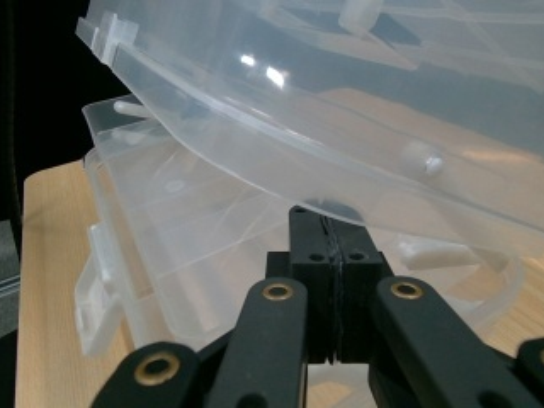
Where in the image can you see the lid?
(371, 94)

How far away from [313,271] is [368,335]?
0.064ft

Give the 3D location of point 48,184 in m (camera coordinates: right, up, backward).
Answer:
(-0.316, 0.028, -0.537)

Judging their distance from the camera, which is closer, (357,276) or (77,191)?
(357,276)

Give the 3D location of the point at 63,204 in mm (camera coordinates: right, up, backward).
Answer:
(-266, -1, -484)

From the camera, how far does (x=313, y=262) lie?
0.259 feet

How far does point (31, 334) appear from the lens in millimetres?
312

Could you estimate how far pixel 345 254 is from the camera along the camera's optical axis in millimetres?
82

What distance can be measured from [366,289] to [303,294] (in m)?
0.017

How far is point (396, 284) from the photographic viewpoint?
0.238 ft

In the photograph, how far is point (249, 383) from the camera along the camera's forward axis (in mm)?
51

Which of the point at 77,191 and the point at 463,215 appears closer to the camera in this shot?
the point at 463,215

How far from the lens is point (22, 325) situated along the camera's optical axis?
322 millimetres

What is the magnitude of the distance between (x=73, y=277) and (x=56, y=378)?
0.362 ft

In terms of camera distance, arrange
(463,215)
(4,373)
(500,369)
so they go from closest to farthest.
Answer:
(500,369), (463,215), (4,373)

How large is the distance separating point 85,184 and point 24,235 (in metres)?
0.113

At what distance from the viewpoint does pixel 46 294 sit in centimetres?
35.0

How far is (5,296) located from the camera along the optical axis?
125.1cm
